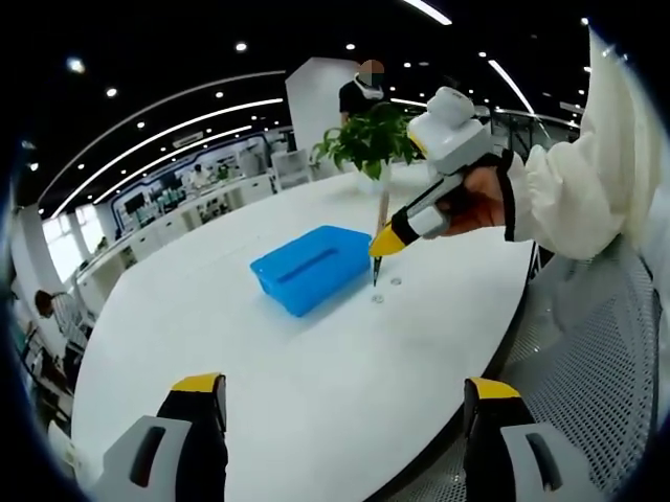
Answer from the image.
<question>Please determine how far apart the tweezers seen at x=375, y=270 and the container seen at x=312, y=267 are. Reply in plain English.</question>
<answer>The distance separating the tweezers seen at x=375, y=270 and the container seen at x=312, y=267 is roughly 0.148 meters.</answer>
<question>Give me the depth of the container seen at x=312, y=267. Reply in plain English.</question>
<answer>The distance between the lens and the container seen at x=312, y=267 is 0.385 meters.</answer>
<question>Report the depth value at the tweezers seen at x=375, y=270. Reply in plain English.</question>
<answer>In camera coordinates, the tweezers seen at x=375, y=270 has a depth of 0.272 meters.</answer>
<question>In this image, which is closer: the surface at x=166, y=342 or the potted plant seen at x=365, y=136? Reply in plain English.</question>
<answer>Comparing the surface at x=166, y=342 and the potted plant seen at x=365, y=136, the smaller distance from the camera belongs to the surface at x=166, y=342.</answer>
